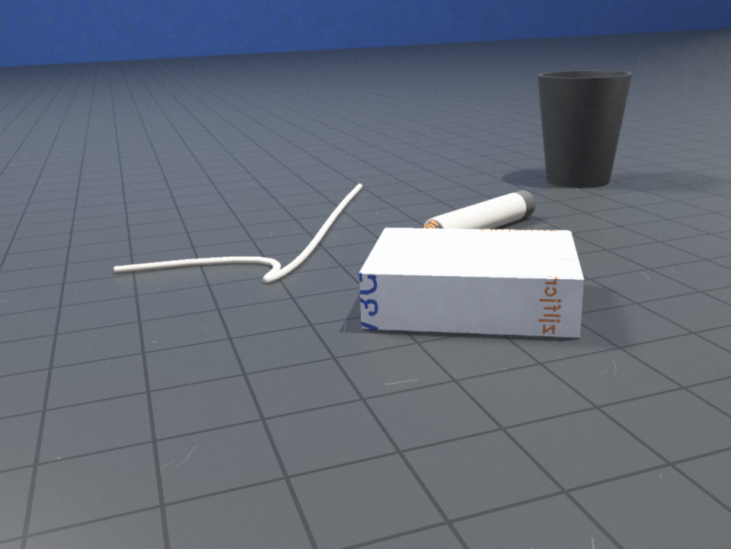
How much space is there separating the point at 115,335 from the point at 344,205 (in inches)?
9.52

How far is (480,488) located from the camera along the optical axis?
219mm

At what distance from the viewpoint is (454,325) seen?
324 mm

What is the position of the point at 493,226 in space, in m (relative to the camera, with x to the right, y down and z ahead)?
(0.082, -0.031, 0.471)

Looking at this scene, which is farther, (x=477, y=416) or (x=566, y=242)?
(x=566, y=242)

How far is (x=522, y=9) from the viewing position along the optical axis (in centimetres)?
345.8

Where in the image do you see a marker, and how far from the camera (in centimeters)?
(486,213), 46.2 centimeters

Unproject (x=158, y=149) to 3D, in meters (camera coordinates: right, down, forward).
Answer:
(-0.236, -0.143, 0.835)

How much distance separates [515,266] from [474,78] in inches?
51.81

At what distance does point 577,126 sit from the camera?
0.557m

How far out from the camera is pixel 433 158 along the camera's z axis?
71.6cm

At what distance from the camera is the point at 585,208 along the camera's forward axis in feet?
1.702

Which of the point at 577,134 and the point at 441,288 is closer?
the point at 441,288

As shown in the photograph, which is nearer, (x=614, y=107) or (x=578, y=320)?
(x=578, y=320)

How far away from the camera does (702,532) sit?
19.7cm

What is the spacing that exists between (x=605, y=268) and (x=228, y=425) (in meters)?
0.235

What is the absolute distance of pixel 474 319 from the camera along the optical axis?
32.1 centimetres

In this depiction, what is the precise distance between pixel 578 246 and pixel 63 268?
306mm
